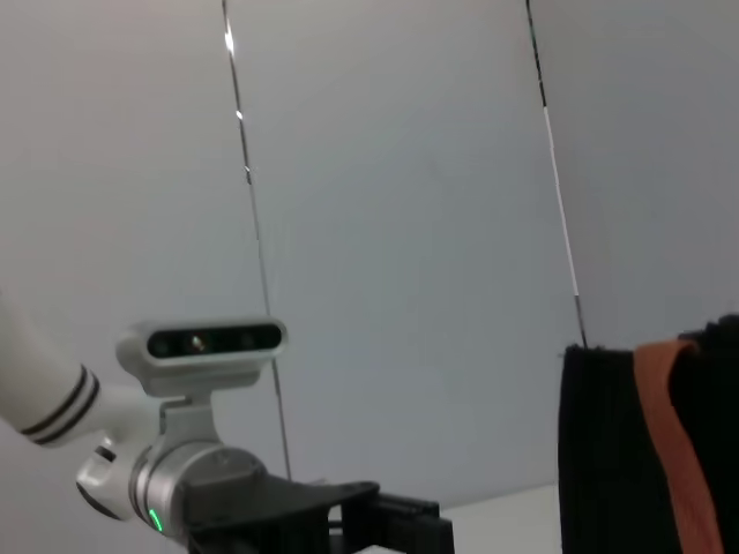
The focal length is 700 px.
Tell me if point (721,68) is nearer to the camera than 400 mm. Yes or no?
no
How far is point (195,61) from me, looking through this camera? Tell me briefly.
Maybe 846 mm.
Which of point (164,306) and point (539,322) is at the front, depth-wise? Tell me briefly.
The nearer one is point (164,306).
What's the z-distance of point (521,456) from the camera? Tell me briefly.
Approximately 924 mm.
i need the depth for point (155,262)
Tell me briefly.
It's 812 mm away.
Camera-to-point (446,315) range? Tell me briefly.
Maybe 907 mm.
